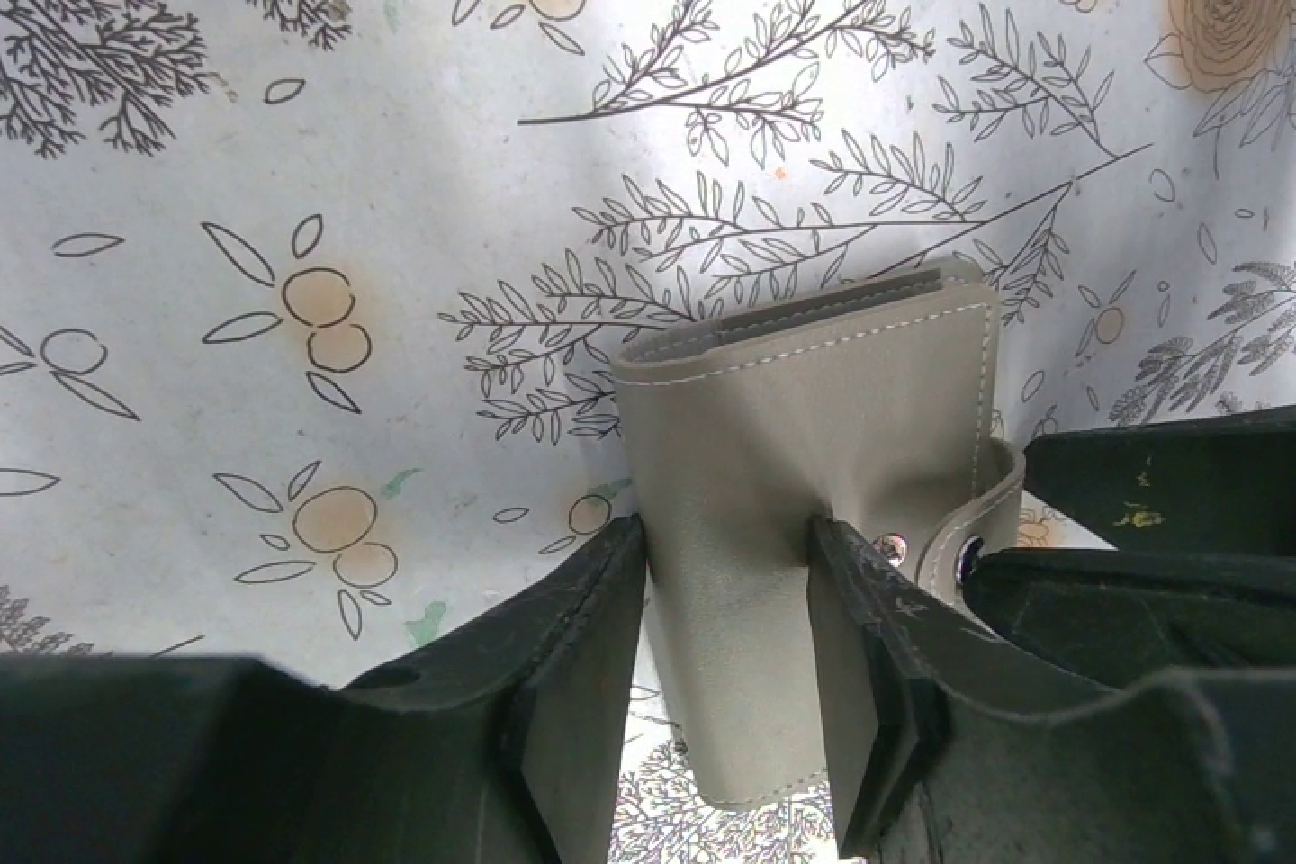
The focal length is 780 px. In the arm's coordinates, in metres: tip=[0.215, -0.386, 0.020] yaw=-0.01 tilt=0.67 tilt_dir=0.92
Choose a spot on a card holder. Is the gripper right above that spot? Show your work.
Card holder: pixel (803, 405)
Where the gripper would land: (730, 537)
Error right in the picture: about 0.009 m
Error up in the picture: about 0.028 m
Picture right, in the arm's axes = (cos(yaw), sin(yaw)) = (cos(-0.01), sin(-0.01)) = (1.000, -0.010)
Picture up, in the arm's axes = (-sin(yaw), cos(yaw)) = (0.010, 1.000)
Move = error right * picture right + error up * picture up = 0.009 * (1.000, -0.010) + 0.028 * (0.010, 1.000) = (0.009, 0.028) m
Target = tip + move = (0.215, -0.386) + (0.009, 0.028) = (0.224, -0.358) m
Distance to move = sqrt(0.009^2 + 0.028^2) = 0.029 m
Lined up (within 0.02 m)? 0.029 >= 0.02, so no
